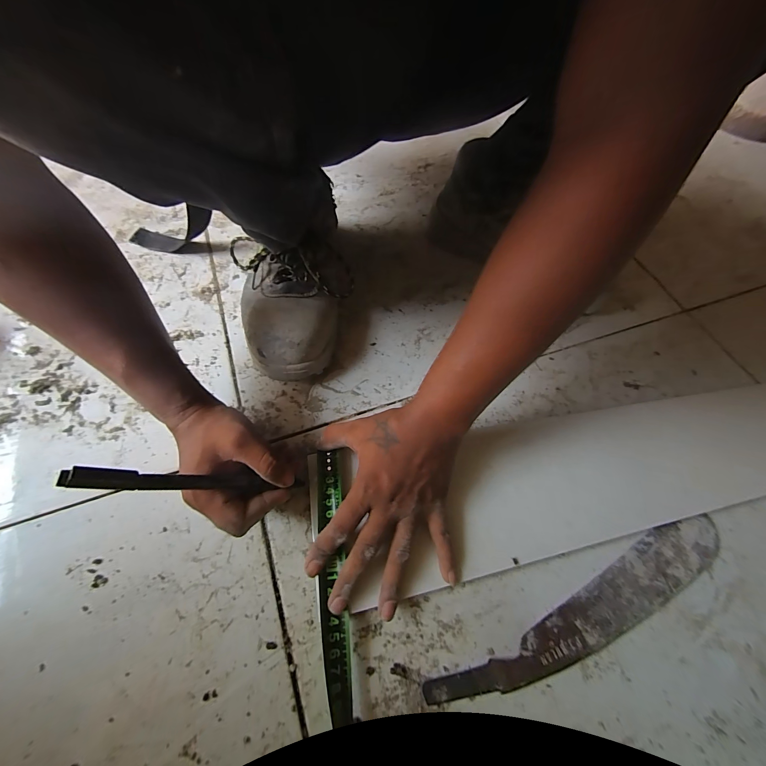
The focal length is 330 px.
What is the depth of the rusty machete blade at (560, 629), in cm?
28.1
